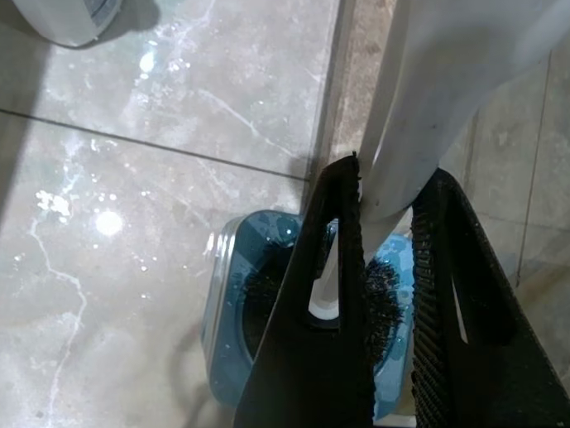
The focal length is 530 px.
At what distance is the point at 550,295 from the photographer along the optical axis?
0.48 metres

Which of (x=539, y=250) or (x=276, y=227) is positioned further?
(x=539, y=250)

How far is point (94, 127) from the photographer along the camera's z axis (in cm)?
42.9

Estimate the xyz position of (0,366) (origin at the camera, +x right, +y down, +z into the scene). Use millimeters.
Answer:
(-210, 112, 410)

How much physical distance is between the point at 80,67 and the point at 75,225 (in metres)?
0.12

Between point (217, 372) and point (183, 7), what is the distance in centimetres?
31.2

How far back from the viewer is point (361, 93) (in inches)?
16.67

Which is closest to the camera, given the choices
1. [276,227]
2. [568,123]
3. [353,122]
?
[276,227]

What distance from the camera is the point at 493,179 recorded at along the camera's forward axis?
0.47 metres

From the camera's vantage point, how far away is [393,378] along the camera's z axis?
0.27m

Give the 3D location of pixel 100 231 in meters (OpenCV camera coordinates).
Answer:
(-0.144, 0.013, 0.427)

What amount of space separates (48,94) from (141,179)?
9.4 centimetres

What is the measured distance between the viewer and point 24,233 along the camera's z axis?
1.365 feet

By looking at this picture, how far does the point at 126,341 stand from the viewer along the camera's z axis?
16.80 inches

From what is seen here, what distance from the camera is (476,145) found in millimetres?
470

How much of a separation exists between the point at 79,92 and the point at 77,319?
177mm

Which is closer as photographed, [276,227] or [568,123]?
[276,227]
